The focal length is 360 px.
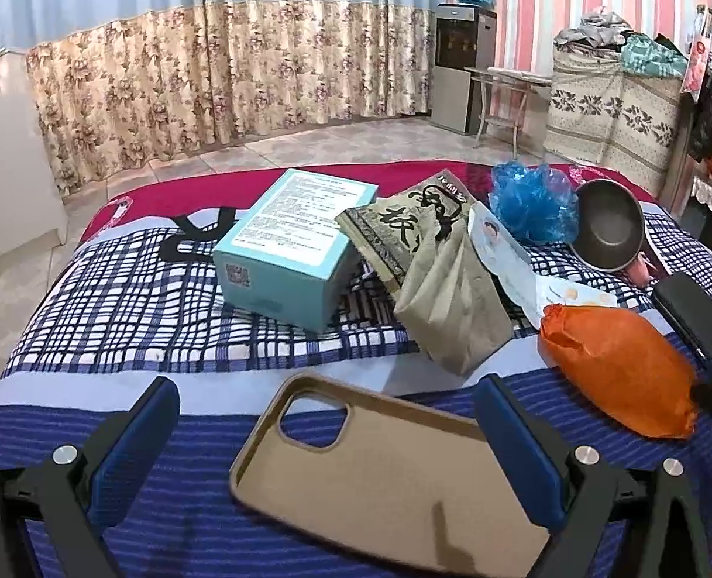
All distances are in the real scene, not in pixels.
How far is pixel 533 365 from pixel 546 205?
0.437 ft

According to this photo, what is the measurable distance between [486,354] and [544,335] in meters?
0.043

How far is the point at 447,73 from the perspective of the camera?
91.24 inches

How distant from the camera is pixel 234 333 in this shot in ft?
0.634

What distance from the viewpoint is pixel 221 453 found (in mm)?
145

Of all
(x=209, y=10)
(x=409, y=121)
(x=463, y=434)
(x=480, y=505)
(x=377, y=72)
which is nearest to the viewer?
(x=480, y=505)

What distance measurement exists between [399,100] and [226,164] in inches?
59.96

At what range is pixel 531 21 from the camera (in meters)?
1.822

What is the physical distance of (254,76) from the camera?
1.883 meters

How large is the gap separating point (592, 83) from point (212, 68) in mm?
2143

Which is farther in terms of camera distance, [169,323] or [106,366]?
[169,323]

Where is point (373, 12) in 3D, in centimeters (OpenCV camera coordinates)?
(17.1, -193.7, 200.2)

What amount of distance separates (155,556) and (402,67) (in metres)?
2.940

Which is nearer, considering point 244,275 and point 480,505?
point 480,505

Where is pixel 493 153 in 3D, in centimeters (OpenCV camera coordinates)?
(91.8, -87.5, 214.0)

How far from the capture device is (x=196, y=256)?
24.5cm

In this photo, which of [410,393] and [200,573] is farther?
[410,393]

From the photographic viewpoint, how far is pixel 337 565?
113 millimetres

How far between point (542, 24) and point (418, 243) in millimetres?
2723

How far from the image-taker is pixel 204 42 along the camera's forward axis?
155.7 centimetres

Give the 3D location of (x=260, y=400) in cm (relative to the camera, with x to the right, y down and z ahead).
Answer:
(-4.7, 5.6, 16.9)

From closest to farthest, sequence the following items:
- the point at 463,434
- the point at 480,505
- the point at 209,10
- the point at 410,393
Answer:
the point at 480,505 → the point at 463,434 → the point at 410,393 → the point at 209,10

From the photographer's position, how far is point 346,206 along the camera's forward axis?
0.226 meters
